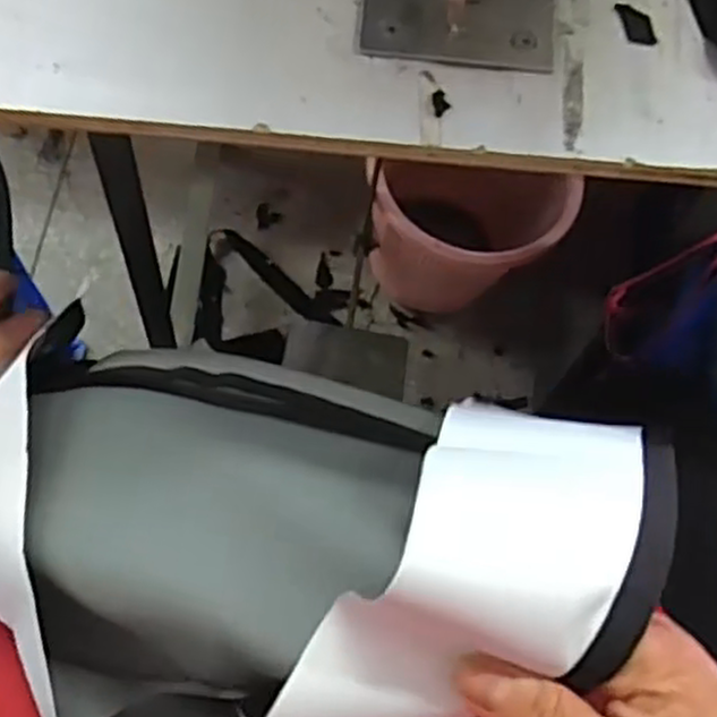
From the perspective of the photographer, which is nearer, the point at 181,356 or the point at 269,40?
the point at 269,40

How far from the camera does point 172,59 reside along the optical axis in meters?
0.398

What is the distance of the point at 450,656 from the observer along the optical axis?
28.5cm

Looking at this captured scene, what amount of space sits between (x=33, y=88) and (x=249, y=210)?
2.407 ft

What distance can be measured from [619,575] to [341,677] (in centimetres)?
9.6

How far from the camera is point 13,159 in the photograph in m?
1.128

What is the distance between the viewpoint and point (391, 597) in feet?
0.937

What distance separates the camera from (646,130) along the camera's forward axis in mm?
400

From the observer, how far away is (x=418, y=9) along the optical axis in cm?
40.8

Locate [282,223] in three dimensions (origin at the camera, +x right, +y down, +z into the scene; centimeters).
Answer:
(-10.1, -17.9, 111.6)

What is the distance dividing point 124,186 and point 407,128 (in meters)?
0.299

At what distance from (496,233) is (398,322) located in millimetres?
171

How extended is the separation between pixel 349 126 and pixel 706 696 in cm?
26.3

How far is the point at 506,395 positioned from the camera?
42.72 inches

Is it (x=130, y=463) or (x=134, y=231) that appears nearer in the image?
(x=130, y=463)

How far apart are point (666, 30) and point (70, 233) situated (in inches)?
34.22

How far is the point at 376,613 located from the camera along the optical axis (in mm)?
285

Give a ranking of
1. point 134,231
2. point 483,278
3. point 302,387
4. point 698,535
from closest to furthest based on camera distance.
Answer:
point 302,387 → point 698,535 → point 134,231 → point 483,278

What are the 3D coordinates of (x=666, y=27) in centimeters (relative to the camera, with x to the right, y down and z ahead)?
(15.0, -16.1, 41.5)

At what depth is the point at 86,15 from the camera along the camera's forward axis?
39.9 cm

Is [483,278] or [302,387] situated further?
[483,278]

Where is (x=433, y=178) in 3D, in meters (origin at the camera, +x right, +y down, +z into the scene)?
(0.095, -0.231, 1.086)

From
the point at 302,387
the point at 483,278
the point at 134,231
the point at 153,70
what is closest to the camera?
the point at 153,70
